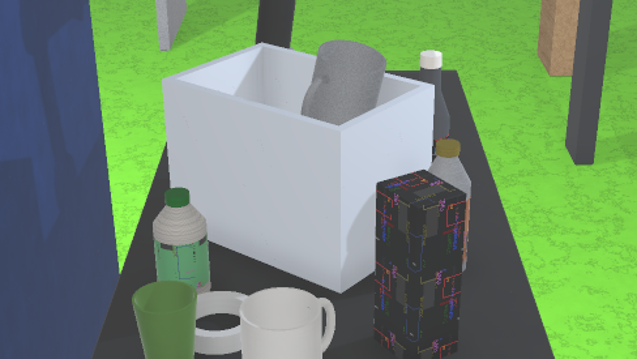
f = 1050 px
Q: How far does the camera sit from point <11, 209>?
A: ~1.52 m.
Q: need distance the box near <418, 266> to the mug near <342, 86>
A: ~0.30 m.
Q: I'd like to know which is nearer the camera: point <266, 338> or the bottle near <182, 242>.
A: Point <266, 338>.
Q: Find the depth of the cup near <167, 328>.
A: ~1.10 m.
